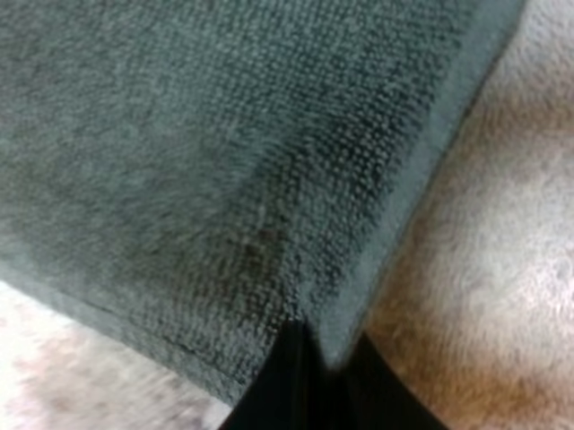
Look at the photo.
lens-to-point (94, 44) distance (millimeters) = 115
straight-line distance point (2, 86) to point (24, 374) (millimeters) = 74
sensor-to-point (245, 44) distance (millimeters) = 110
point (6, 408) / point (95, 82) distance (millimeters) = 90
